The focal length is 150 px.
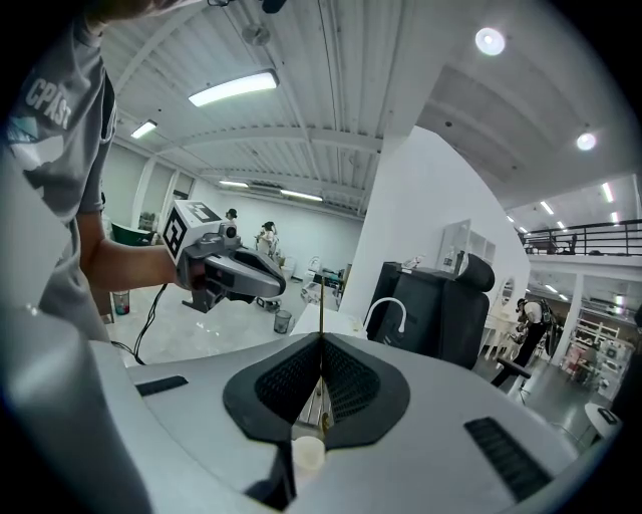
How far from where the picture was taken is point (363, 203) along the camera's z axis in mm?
3380

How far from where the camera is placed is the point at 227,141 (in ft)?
6.408

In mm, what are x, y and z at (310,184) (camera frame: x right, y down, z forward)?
(-273, -1760, 3391)

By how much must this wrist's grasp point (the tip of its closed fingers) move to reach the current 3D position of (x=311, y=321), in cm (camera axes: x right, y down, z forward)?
(-6.5, 38.6, 89.0)

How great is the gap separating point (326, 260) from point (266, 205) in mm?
2758

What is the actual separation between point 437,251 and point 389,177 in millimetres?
1467

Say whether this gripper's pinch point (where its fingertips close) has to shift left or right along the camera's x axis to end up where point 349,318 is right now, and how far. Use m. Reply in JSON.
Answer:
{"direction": "right", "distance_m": 0.236}

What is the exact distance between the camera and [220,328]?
156.8 centimetres

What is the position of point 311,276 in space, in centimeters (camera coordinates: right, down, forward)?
(-32.4, 57.6, 465.5)

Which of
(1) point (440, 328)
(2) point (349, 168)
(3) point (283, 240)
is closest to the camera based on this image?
(1) point (440, 328)

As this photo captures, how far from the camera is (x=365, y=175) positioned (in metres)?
2.608

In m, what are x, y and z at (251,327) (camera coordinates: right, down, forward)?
(-0.959, 0.948, 1.844)

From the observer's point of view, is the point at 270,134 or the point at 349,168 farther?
the point at 349,168

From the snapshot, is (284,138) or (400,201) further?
(284,138)

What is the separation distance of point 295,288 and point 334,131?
3643 millimetres

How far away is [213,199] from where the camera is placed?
4681 millimetres

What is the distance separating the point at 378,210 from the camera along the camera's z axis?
1.333m

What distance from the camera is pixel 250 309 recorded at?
2.283m

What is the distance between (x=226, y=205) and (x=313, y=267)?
4064mm

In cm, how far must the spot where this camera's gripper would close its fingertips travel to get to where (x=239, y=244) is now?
19.1

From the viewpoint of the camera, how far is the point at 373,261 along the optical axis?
1.322m

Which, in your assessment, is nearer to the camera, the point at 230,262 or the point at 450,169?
the point at 230,262

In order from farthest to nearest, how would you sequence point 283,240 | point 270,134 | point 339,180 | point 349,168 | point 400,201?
point 283,240 > point 339,180 > point 349,168 > point 270,134 > point 400,201

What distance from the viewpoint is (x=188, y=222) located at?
142mm

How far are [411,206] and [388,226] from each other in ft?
3.456

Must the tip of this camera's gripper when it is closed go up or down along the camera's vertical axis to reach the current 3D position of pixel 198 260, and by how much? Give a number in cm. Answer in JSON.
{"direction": "up", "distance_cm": 5.0}

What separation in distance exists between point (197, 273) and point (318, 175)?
3.401 m
